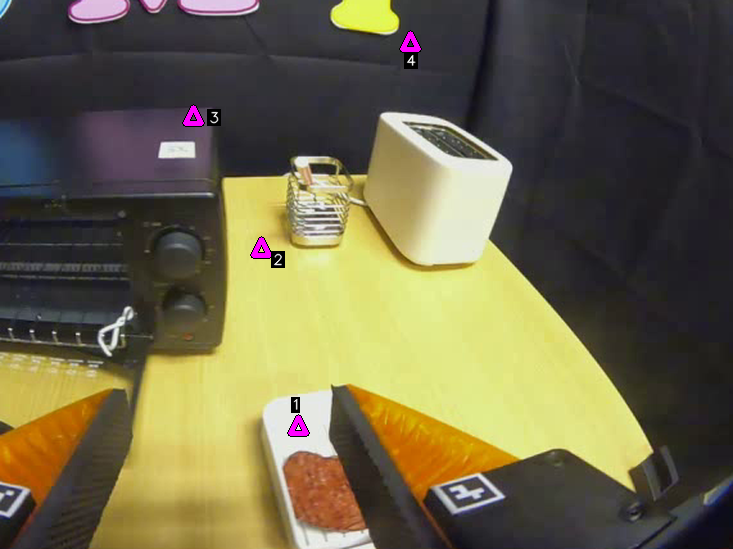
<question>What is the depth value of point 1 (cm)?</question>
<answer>29.3 cm, roughly.</answer>
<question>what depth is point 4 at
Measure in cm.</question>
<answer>78.2 cm from the camera.</answer>
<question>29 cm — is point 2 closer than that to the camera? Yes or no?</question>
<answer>No.</answer>
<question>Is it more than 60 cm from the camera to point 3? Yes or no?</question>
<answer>No.</answer>
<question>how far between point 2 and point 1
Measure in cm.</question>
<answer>Straight line: 29.9 cm.</answer>
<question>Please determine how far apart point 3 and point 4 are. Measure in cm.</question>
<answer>Around 62.1 cm.</answer>
